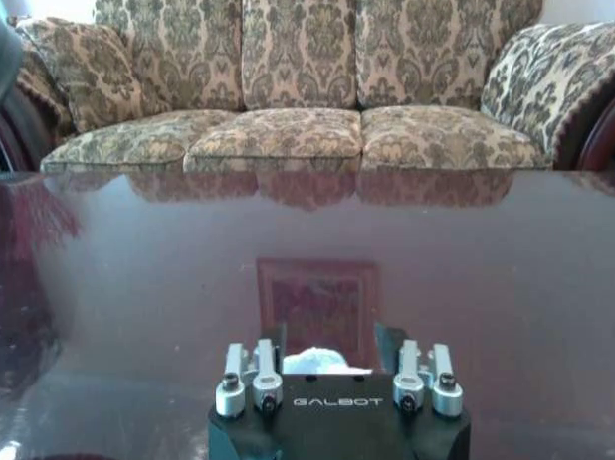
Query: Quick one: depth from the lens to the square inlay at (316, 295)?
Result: 330mm.
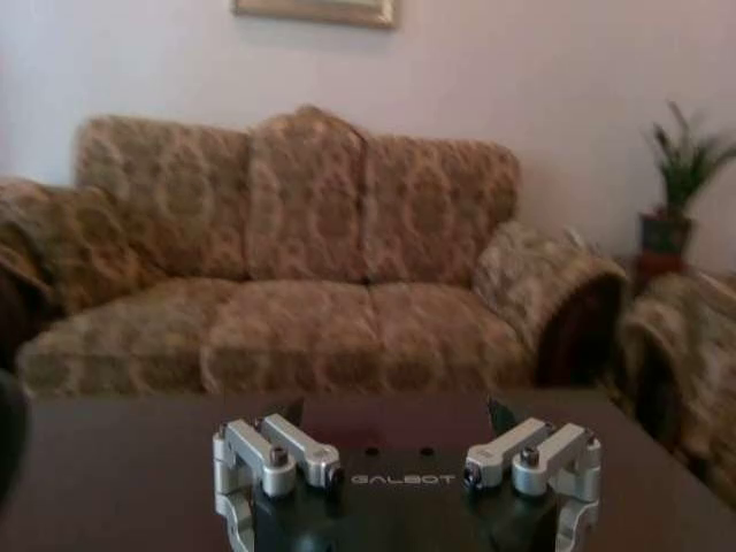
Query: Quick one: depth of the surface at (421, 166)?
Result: 1740mm.
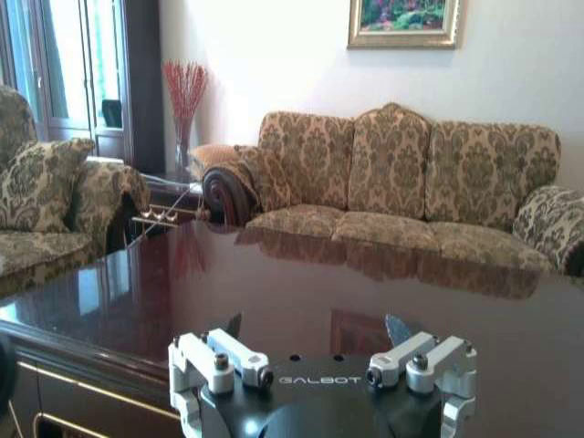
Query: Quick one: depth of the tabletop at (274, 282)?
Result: 893mm.
